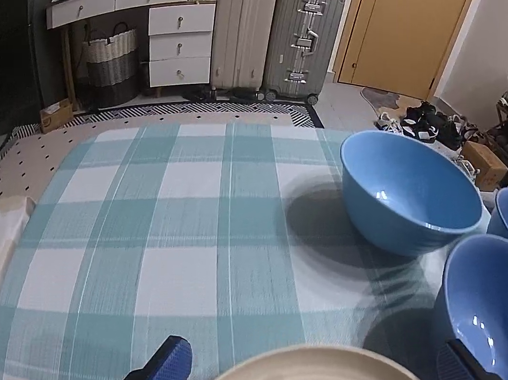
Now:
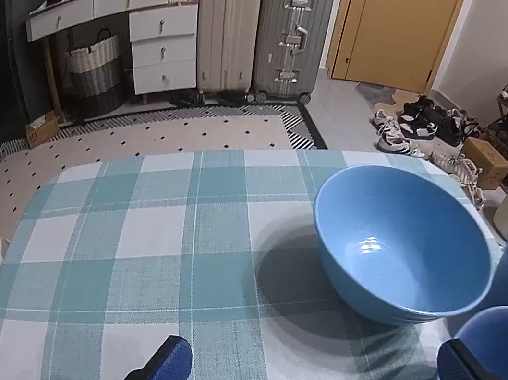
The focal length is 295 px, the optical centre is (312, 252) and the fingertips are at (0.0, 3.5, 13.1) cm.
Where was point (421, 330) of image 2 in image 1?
[426, 267]
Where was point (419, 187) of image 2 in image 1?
[424, 153]
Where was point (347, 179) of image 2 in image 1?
[367, 138]
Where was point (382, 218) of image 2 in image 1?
[394, 175]
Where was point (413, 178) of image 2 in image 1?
[417, 144]
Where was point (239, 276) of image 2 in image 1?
[271, 214]
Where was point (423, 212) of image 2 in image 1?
[427, 175]
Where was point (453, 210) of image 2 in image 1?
[453, 174]
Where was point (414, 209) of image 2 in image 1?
[420, 171]
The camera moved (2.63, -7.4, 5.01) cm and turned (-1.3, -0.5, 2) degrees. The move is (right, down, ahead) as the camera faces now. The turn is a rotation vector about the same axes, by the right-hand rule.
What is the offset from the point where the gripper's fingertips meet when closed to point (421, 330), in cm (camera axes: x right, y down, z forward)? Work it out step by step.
In image 1: (426, 267)
Lens distortion: too large to triangulate
Estimated depth ≈ 28.3 cm
Right of the camera ≈ 11.3 cm
Down from the camera ≈ 8.1 cm
Offset = (right, down, depth) - fingertips = (11.3, 8.1, 28.3) - (0.0, 3.5, 13.1) = (11.3, 4.6, 15.2) cm
If I closed now, would that point be between the fingertips? no
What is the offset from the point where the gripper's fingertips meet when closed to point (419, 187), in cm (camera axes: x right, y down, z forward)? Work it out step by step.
In image 1: (424, 153)
Lens distortion: too large to triangulate
Estimated depth ≈ 29.2 cm
Right of the camera ≈ 11.3 cm
Down from the camera ≈ -6.9 cm
Offset = (right, down, depth) - fingertips = (11.3, -6.9, 29.2) - (0.0, 3.5, 13.1) = (11.3, -10.4, 16.1) cm
If I closed now, would that point be between the fingertips? no
